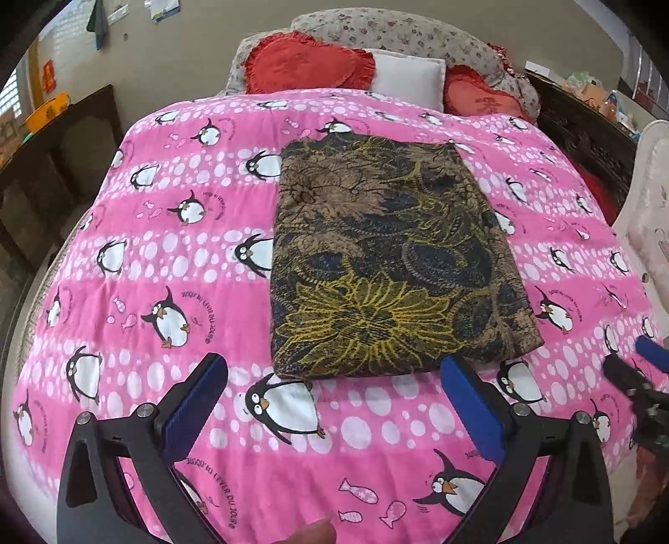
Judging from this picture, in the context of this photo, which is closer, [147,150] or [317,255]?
[317,255]

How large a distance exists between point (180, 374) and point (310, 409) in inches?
3.99

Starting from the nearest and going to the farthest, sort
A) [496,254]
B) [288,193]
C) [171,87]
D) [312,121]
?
[496,254]
[288,193]
[312,121]
[171,87]

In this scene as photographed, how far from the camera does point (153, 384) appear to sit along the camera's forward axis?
14.9 cm

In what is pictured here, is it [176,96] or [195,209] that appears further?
[176,96]

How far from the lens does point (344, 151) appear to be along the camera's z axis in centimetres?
27.5

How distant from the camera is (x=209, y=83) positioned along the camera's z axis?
3.024ft

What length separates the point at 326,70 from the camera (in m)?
0.591

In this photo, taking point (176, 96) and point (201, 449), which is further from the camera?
point (176, 96)

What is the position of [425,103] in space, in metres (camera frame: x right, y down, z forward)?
(0.305, -0.592, 0.671)

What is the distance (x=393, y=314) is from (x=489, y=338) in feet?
0.237

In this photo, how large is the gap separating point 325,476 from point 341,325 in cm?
9.9

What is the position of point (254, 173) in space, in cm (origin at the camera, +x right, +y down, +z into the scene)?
(-10.1, -13.5, 29.4)

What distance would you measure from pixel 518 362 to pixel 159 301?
0.319m

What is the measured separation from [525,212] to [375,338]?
0.330m

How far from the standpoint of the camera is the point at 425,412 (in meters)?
0.151

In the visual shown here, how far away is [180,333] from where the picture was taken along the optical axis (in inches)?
7.01

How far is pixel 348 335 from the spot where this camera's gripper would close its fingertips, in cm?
2.5

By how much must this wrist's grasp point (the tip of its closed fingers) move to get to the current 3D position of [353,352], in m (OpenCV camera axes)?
(0.011, 0.008, 0.016)

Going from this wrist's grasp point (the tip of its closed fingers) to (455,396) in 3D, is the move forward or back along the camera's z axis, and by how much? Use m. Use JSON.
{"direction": "back", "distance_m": 0.040}

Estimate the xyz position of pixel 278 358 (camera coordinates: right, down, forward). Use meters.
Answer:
(-0.035, 0.048, 0.151)

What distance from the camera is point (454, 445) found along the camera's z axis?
0.133 m

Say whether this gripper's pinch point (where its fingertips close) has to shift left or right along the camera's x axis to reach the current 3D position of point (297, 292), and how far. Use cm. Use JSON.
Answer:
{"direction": "left", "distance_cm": 2.5}

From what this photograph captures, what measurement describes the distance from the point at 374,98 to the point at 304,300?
463 mm

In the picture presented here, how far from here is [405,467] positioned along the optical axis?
127 millimetres

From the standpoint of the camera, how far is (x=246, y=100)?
0.328 meters

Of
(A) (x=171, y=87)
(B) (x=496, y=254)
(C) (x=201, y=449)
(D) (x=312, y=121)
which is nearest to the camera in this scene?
(C) (x=201, y=449)
